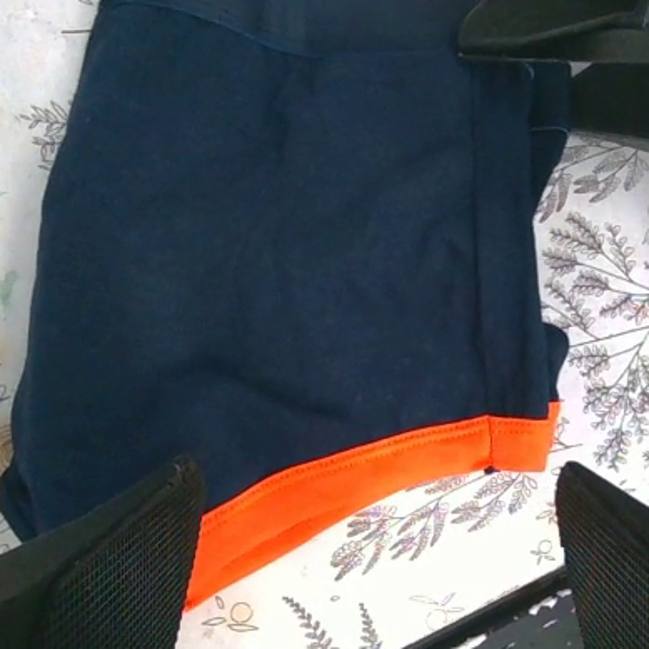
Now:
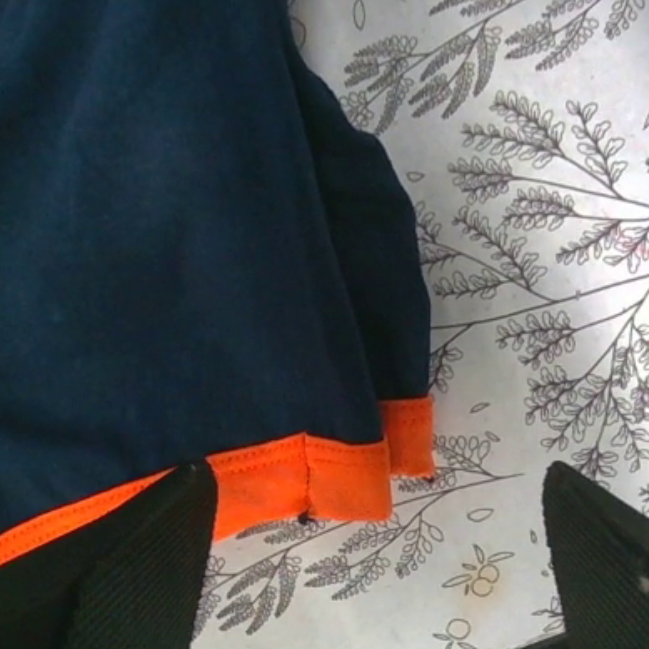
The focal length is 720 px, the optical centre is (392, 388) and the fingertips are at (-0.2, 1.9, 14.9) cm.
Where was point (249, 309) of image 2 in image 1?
[450, 329]
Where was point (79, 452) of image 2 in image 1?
[322, 421]
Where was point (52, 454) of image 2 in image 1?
[304, 421]
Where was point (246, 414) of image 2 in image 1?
[444, 401]
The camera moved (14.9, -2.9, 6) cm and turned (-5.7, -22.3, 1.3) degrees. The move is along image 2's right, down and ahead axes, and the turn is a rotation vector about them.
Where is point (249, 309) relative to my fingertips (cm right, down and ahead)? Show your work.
Same point in image 1: (450, 329)
Lens distortion: small
Corrected for the turn = (450, 329) rotated by (5.7, 22.3, -1.3) degrees = (758, 239)
Disparity in x = 758 - 249 = 509 px
Pixels from centre = 758 - 392 = 366 px
Depth = (focal length * move right - pixels from centre * move ahead) / disparity = (720 * 14.9 - 366 * 6) / 509 = (10728 - 2196) / 509 = 8532 / 509 = 16.8 cm
Right of the camera = (x - centre x) * depth / focal length = (249 - 392) * 16.8 / 720 = -3.3 cm
Down from the camera = (y - centre y) * depth / focal length = (309 - 388) * 16.8 / 720 = -1.8 cm
From the fingertips = (right, down, depth) - fingertips = (-3.3, -1.8, 16.8) - (-0.2, 1.9, 14.9) = (-3.1, -3.7, 1.9) cm
Between the fingers? no
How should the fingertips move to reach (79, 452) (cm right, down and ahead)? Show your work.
Same point in image 1: (322, 421)
Lens distortion: small
Corrected for the turn = (322, 421) rotated by (5.7, 22.3, -1.3) degrees = (609, 347)
Disparity in x = 609 - 79 = 530 px
Pixels from centre = 609 - 392 = 217 px
Depth = (focal length * move right - pixels from centre * move ahead) / disparity = (720 * 14.9 - 217 * 6) / 530 = (10728 - 1302) / 530 = 9426 / 530 = 17.8 cm
Right of the camera = (x - centre x) * depth / focal length = (79 - 392) * 17.8 / 720 = -7.7 cm
Down from the camera = (y - centre y) * depth / focal length = (452 - 388) * 17.8 / 720 = 1.6 cm
From the fingertips = (right, down, depth) - fingertips = (-7.7, 1.6, 17.8) - (-0.2, 1.9, 14.9) = (-7.5, -0.3, 2.9) cm
Between the fingers? no
